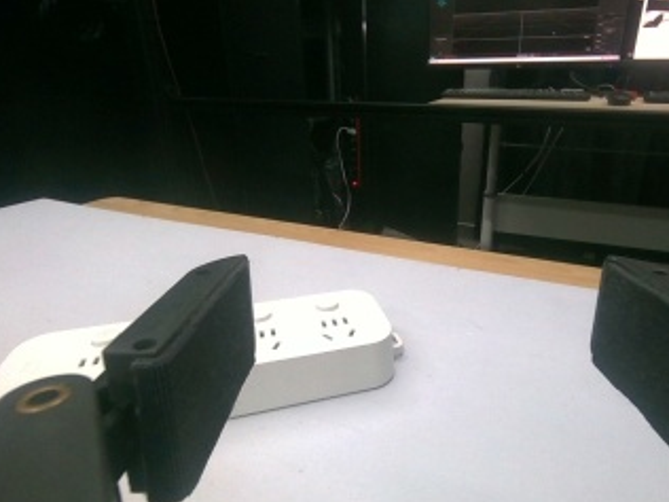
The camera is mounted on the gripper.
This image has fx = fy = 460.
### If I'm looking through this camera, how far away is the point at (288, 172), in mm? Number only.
1768

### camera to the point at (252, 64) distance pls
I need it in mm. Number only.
1656

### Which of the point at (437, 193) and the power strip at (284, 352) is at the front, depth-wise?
power strip at (284, 352)

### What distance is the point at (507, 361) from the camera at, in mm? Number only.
285

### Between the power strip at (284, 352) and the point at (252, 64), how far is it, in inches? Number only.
62.9

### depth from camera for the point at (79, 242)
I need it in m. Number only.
0.518

